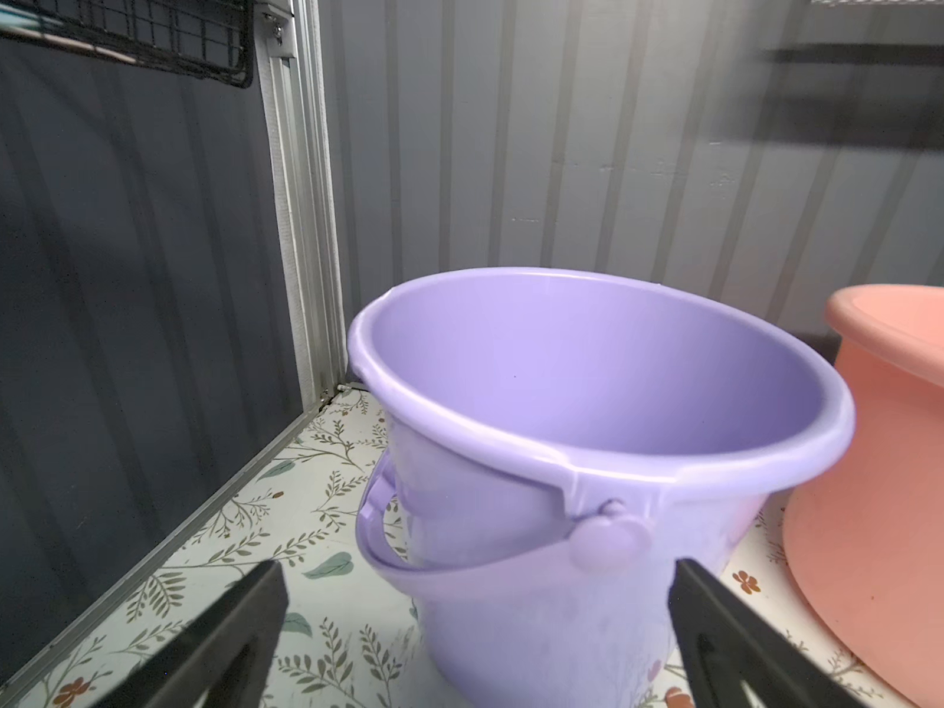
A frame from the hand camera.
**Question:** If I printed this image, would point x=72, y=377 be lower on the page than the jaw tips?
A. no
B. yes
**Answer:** A

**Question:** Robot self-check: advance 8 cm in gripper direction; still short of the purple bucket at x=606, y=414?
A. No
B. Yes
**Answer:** B

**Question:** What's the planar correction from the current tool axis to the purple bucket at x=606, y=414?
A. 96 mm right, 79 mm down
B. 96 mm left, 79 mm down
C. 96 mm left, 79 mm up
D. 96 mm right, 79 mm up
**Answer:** A

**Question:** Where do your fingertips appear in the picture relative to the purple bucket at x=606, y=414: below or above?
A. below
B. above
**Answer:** A

